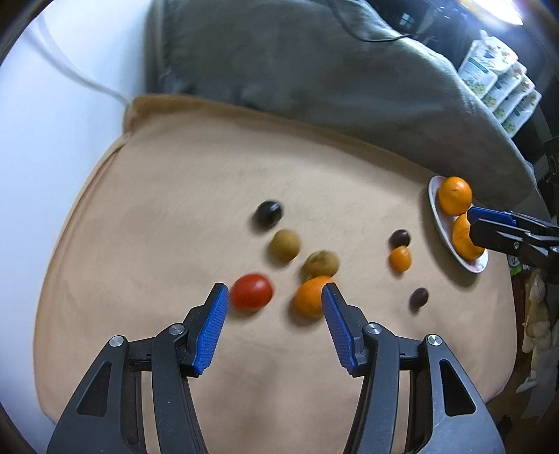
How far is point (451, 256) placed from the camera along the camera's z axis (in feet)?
0.80

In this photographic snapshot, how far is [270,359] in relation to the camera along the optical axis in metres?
0.15

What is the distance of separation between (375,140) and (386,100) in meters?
0.07

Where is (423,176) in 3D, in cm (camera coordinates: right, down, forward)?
(26.1, -9.7, 30.0)

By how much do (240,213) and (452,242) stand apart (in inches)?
12.26

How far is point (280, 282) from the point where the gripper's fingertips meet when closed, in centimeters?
5.9

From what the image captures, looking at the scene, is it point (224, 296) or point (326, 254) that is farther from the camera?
point (326, 254)

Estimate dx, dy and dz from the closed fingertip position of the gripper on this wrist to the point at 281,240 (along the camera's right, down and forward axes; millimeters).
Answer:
(6, -27, 58)

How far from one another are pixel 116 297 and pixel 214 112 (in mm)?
256

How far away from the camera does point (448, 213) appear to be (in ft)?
0.85

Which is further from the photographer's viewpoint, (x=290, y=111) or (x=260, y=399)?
(x=290, y=111)

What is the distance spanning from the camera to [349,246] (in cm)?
21.9

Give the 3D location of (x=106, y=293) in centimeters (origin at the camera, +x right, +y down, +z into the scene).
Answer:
(-15.2, 5.6, 14.4)

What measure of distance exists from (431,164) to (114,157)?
485 millimetres

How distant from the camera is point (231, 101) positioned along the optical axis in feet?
0.84

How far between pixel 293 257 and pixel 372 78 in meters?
0.24

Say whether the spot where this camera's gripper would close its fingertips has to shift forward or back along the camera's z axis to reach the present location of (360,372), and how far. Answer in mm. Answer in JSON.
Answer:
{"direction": "back", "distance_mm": 68}

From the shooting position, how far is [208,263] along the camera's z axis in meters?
0.18

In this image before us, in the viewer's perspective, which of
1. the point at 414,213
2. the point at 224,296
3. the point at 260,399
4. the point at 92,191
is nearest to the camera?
the point at 224,296

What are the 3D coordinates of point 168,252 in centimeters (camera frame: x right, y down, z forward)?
(-9.7, 1.9, 17.7)

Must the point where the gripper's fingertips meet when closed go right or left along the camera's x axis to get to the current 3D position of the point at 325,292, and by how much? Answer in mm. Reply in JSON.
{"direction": "right", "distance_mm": 29}

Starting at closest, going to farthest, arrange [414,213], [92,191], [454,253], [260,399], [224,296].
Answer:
1. [224,296]
2. [260,399]
3. [92,191]
4. [454,253]
5. [414,213]

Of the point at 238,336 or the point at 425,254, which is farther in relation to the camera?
the point at 425,254

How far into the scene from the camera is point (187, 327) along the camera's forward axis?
0.08 meters

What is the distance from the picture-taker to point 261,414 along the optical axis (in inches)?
5.03

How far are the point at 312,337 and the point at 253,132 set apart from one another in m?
0.25

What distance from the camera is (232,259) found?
0.19m
